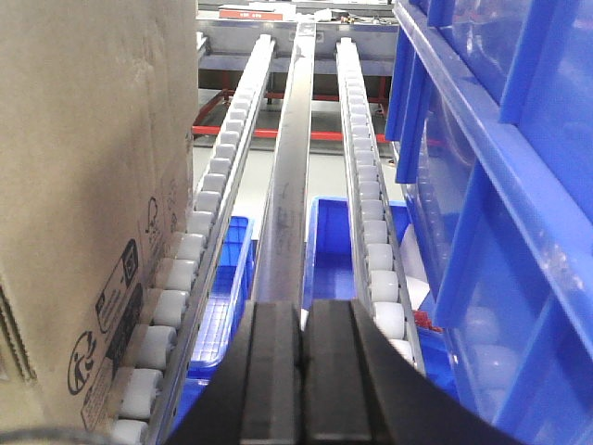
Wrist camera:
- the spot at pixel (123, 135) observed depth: 240 mm
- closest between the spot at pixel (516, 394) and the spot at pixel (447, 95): The spot at pixel (516, 394)
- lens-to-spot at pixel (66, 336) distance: 214 mm
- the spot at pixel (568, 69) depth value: 186 mm
